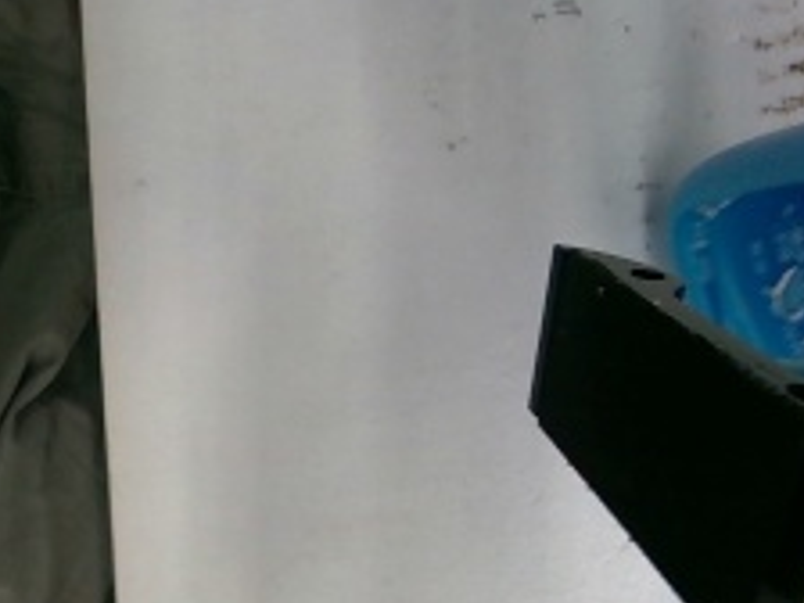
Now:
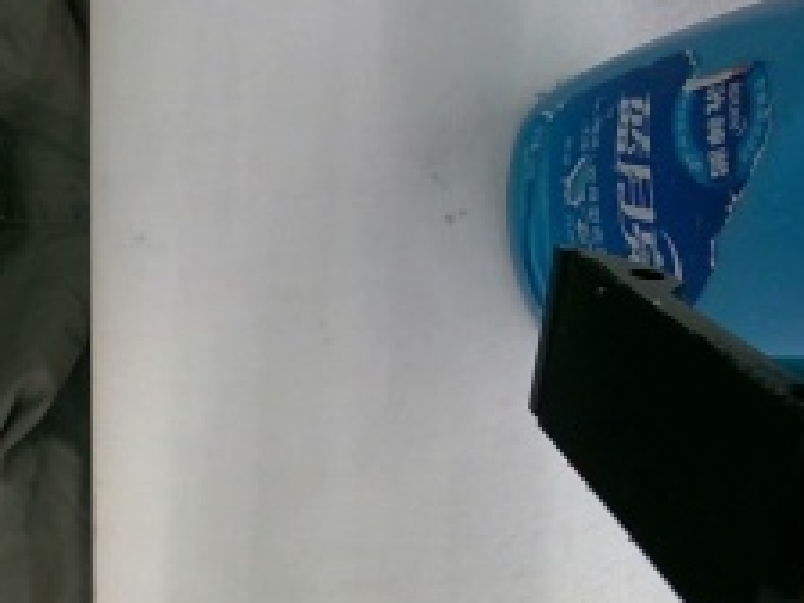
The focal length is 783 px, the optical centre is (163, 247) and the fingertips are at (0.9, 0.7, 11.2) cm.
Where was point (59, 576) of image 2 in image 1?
[77, 536]
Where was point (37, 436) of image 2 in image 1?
[49, 397]
